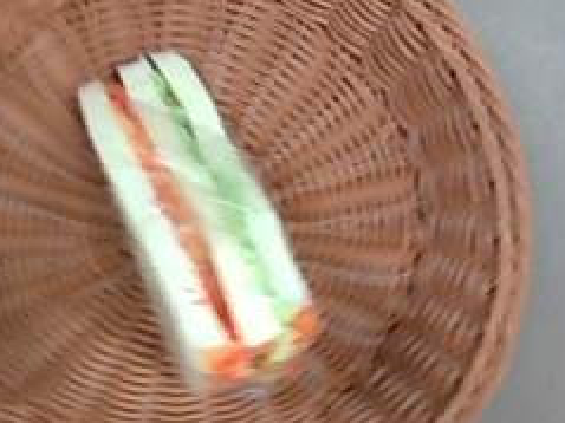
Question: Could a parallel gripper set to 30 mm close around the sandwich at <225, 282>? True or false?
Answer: false

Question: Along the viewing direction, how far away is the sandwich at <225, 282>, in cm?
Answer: ~30 cm

